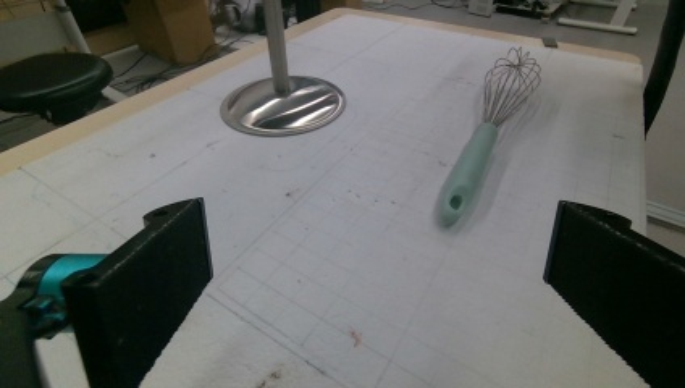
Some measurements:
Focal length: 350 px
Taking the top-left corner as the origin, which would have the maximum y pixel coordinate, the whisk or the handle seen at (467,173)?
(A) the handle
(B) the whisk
(A) the handle
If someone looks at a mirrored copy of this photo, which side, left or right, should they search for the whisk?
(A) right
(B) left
(B) left
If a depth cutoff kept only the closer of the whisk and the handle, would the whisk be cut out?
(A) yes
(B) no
(A) yes
